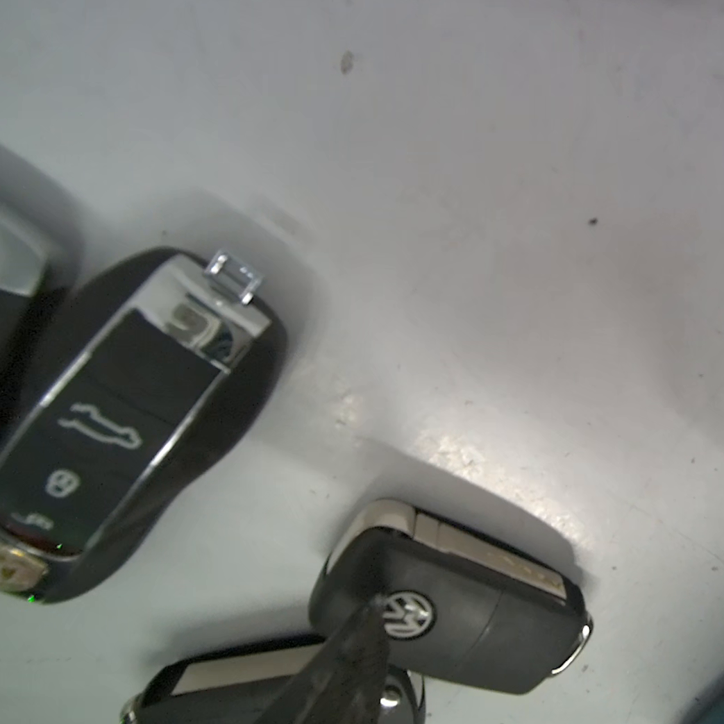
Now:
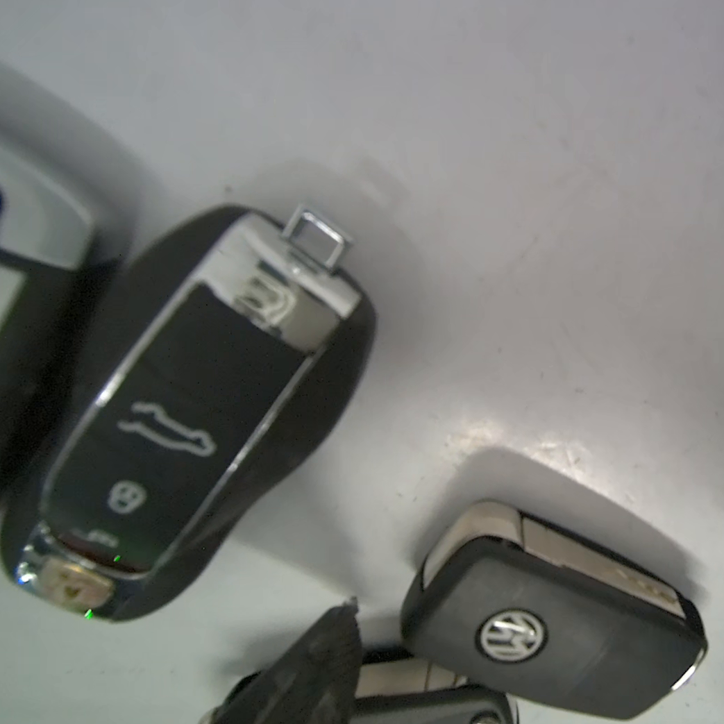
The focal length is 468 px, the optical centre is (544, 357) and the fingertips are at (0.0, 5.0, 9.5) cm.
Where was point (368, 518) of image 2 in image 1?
[285, 512]
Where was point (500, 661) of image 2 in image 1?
[396, 637]
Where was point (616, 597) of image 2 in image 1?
[498, 579]
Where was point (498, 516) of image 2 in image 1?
[392, 511]
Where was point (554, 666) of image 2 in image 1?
[445, 642]
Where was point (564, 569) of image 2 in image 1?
[450, 555]
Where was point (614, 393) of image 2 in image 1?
[499, 405]
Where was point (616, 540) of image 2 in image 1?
[508, 533]
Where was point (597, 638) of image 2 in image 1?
[481, 615]
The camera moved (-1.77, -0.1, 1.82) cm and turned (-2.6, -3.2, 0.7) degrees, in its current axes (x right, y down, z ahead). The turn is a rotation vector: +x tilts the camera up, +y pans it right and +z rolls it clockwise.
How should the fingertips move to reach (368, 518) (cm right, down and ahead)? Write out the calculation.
Same point in image 1: (285, 512)
Lens distortion: small
With the camera's turn undone = (285, 512) rotated by (2.6, 3.2, -0.7) degrees = (323, 488)
Parallax in x = 323 − 368 = -45 px
Pixels from centre = 323 − 544 = -221 px
Depth = (focal length × move right − pixels from centre × move ahead) ÷ parallax = (468 × (-1.77) − (-221) × 1.82) ÷ (-45) = (-828.36 − (-402.22)) ÷ (-45) = -426.14 ÷ (-45) = 9.5 cm
Right of the camera ≈ -3.6 cm
Down from the camera ≈ 3.1 cm
Offset = (right, down, depth) − fingertips = (-3.6, 3.1, 9.5) − (0.0, 5.0, 9.5) = (-3.6, -1.9, 0.0) cm
Would the fingertips close on that exact spot? no
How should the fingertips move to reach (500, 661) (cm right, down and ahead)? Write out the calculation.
Same point in image 1: (396, 637)
Lens distortion: small
With the camera's turn undone = (396, 637) rotated by (2.6, 3.2, -0.7) degrees = (431, 606)
Parallax in x = 431 − 500 = -69 px
Pixels from centre = 431 − 544 = -113 px
Depth = (focal length × move right − pixels from centre × move ahead) ÷ parallax = (468 × (-1.77) − (-113) × 1.82) ÷ (-69) = (-828.36 − (-205.66)) ÷ (-69) = -622.7 ÷ (-69) = 9.0 cm
Right of the camera ≈ -0.9 cm
Down from the camera ≈ 5.5 cm
Offset = (right, down, depth) − fingertips = (-0.9, 5.5, 9.0) − (0.0, 5.0, 9.5) = (-0.9, 0.5, -0.5) cm
Would the fingertips close on that exact spot? yes
